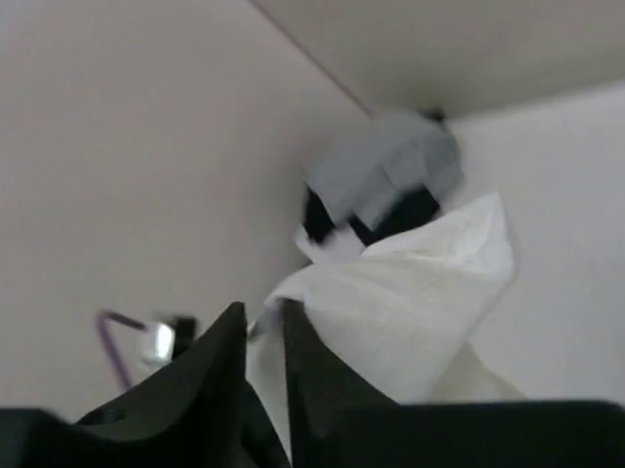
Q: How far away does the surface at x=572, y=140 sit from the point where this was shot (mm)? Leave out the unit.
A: 597
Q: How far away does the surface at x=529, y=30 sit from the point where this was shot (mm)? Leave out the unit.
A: 643
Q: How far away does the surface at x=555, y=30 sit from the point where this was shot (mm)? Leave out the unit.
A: 625
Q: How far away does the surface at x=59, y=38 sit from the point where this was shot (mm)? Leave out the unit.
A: 716
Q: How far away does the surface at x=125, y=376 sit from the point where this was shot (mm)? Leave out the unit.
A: 767
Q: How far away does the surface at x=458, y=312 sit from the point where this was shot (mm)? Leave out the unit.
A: 154
